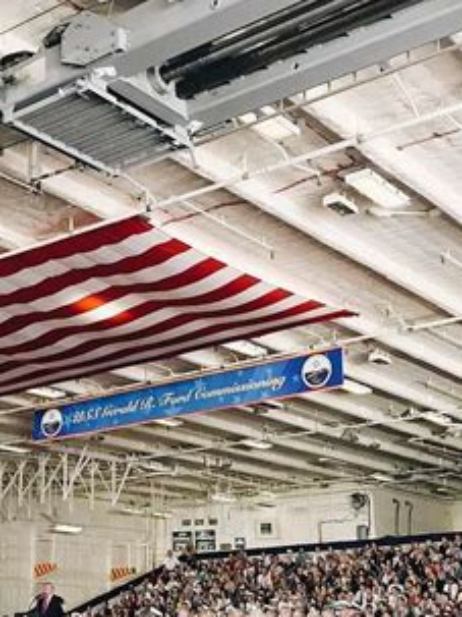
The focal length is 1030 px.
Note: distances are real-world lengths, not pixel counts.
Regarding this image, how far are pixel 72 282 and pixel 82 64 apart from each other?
5.14 meters

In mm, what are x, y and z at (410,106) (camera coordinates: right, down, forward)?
(1548, -1742, 9045)

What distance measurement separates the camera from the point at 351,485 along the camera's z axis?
3335 centimetres

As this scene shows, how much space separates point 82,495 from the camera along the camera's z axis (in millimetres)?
30720

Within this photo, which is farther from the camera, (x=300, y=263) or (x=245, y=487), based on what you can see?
(x=245, y=487)

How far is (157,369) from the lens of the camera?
58.6ft

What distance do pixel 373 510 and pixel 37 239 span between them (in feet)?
76.8

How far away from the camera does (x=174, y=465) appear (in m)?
28.3

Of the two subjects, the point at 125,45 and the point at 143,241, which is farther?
the point at 143,241

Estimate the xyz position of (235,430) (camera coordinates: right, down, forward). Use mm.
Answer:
(89, 2796, 23362)

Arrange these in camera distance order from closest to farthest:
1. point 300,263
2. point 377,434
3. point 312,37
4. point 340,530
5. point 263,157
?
1. point 312,37
2. point 263,157
3. point 300,263
4. point 377,434
5. point 340,530

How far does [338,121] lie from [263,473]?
22.2 metres

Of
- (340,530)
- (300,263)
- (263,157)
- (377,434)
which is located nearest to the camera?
(263,157)

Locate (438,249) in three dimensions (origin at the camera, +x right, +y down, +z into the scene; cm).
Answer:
(257, -73, 1287)

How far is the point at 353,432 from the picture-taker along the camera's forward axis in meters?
24.5

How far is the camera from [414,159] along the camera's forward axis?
33.3 ft

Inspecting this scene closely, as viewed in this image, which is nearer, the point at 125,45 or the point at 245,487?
the point at 125,45

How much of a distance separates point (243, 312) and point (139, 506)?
22.7 m

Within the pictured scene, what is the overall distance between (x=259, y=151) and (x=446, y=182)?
2043 mm

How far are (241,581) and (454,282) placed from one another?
15423mm

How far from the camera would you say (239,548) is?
3221cm

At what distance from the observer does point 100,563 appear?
105 feet

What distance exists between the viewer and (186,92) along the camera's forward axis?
718 cm
